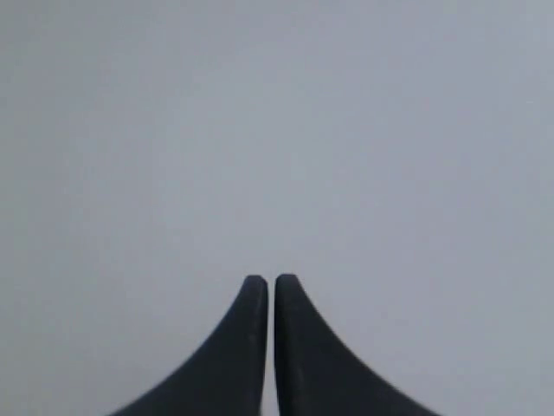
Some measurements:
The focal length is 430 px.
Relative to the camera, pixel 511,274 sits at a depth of 34.6 centimeters.
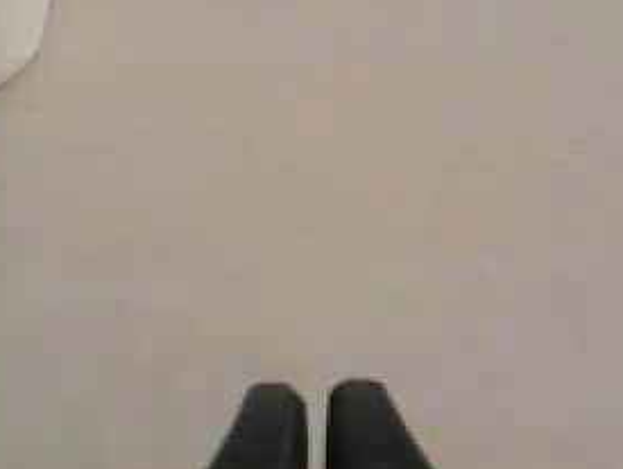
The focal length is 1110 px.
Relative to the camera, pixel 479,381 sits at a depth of 34.6 centimeters.
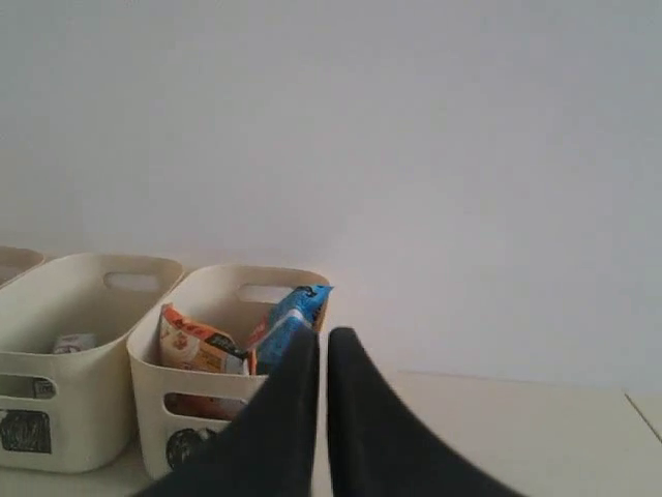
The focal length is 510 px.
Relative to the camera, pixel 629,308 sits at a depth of 64.6 centimeters.
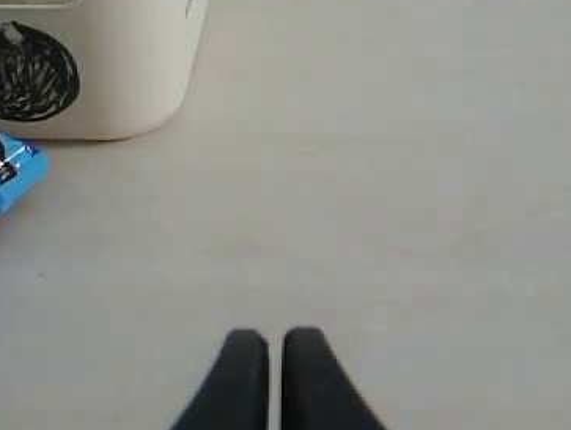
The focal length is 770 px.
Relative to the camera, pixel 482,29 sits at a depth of 58.9 centimeters.
